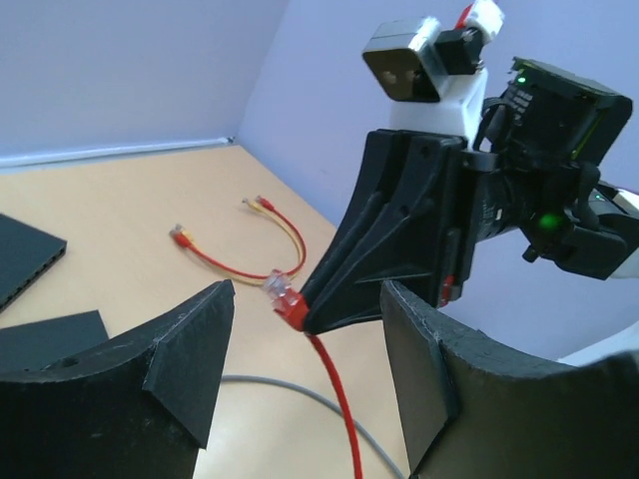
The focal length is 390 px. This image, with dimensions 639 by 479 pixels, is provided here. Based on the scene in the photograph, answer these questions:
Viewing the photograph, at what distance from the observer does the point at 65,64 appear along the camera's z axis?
22.53 inches

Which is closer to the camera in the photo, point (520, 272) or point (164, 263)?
point (164, 263)

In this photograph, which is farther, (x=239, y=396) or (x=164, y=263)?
(x=164, y=263)

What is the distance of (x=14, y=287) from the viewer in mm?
427

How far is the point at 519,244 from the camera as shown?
73.2 centimetres

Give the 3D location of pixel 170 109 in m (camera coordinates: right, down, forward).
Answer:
(-0.306, -0.273, 0.782)

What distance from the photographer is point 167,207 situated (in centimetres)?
68.0

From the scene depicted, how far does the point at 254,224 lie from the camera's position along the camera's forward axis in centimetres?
76.3

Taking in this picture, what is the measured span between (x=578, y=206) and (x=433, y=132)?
0.407ft

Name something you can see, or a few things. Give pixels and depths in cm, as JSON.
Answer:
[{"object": "plug", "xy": [281, 296], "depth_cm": 18.9}]

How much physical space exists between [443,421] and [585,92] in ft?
0.759

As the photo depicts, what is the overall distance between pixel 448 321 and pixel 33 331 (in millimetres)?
455

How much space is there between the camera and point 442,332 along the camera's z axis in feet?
0.300

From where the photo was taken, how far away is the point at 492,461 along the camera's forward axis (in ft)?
0.204

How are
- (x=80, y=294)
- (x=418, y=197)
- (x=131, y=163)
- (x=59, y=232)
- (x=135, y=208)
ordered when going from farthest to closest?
1. (x=131, y=163)
2. (x=135, y=208)
3. (x=59, y=232)
4. (x=80, y=294)
5. (x=418, y=197)

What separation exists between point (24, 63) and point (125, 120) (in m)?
0.192

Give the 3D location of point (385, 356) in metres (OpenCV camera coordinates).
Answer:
(0.107, 0.188, 0.657)

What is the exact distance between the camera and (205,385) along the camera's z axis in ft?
0.383
